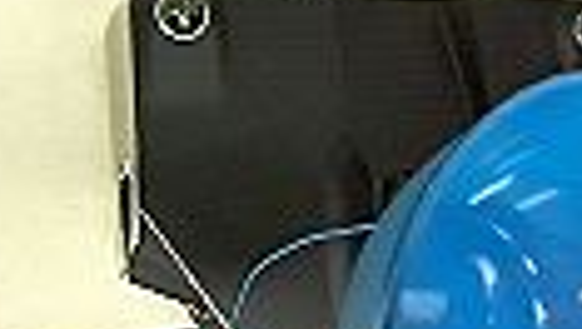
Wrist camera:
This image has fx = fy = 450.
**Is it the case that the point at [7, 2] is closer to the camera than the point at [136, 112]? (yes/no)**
No.

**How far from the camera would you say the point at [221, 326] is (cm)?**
42.3 cm.

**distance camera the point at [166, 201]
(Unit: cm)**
41.2 cm.

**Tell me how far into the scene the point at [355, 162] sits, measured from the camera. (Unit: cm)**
45.5 cm.

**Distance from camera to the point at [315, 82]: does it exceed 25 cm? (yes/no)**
Yes.

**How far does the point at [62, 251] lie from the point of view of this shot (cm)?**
67.1 cm.

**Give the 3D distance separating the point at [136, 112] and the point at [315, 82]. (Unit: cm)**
18.6 cm.

